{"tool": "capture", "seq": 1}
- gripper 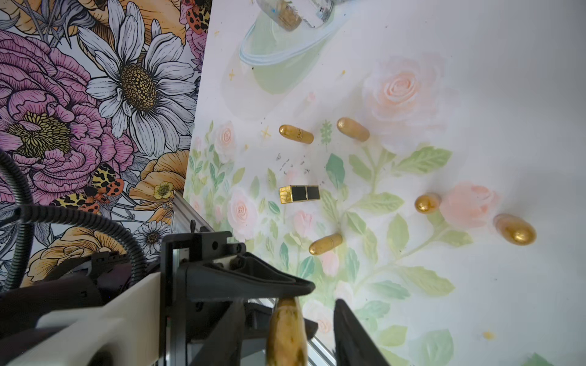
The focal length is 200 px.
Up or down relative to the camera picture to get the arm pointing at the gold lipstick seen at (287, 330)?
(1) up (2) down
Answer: (2) down
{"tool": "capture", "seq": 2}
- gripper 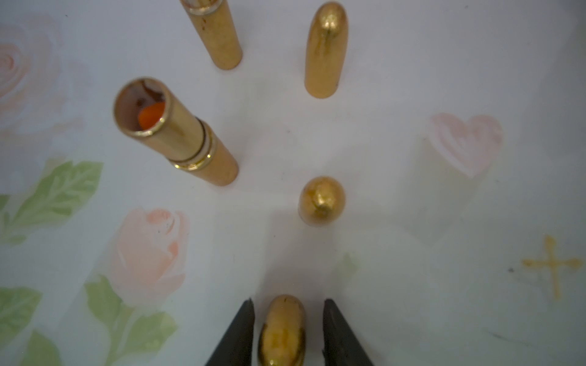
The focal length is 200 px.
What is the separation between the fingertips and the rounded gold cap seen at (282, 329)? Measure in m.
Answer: 0.020 m
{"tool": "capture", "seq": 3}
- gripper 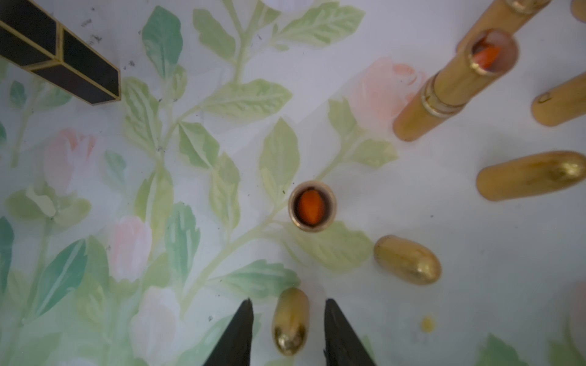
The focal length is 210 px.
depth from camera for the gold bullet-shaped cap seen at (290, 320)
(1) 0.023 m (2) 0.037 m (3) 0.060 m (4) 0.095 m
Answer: (4) 0.095 m
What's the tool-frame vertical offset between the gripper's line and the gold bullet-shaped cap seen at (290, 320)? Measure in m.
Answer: down 0.004 m
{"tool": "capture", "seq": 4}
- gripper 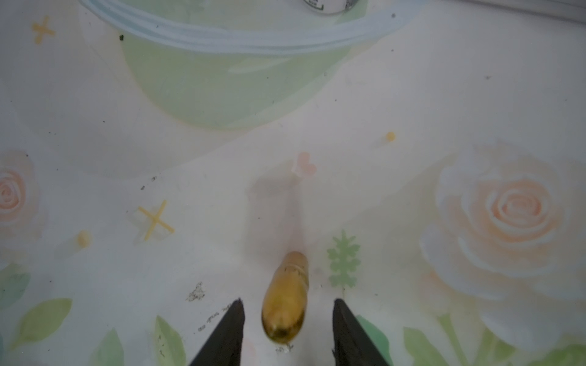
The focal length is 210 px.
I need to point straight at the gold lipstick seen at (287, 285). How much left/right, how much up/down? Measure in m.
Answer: left 0.001 m / up 0.015 m
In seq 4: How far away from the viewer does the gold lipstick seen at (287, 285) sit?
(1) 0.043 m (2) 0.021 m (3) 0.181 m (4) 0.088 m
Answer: (4) 0.088 m
